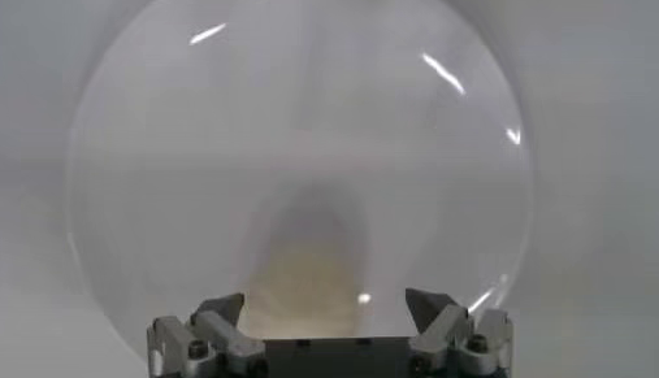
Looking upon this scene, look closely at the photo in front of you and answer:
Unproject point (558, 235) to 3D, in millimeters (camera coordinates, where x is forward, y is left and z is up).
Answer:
(330, -175, -36)

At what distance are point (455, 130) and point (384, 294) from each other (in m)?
0.130

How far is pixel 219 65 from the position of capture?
30.0cm

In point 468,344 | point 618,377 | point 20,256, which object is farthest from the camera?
point 618,377

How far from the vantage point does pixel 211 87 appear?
0.301m

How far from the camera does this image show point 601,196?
336mm

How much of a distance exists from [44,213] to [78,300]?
6.6 centimetres

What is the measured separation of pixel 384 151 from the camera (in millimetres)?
316

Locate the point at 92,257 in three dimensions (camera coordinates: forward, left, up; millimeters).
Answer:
(281, 160, -47)

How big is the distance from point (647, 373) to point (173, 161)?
39.5 centimetres

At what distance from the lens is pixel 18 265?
0.290 metres

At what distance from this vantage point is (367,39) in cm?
31.3

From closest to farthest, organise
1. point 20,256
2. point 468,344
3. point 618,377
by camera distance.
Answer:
point 468,344 < point 20,256 < point 618,377

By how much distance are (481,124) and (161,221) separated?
23.9cm

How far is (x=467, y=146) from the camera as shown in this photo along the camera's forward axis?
1.039 feet

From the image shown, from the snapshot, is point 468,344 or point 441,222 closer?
point 468,344

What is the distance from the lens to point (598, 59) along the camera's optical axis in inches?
13.46

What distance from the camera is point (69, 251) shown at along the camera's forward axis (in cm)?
29.4

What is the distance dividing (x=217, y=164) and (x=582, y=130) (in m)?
0.278

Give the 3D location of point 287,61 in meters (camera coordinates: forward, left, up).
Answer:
(0.309, 0.030, 0.090)

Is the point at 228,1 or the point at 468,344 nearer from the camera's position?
the point at 468,344

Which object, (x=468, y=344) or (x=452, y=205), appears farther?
(x=452, y=205)

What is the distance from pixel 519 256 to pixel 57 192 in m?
0.334
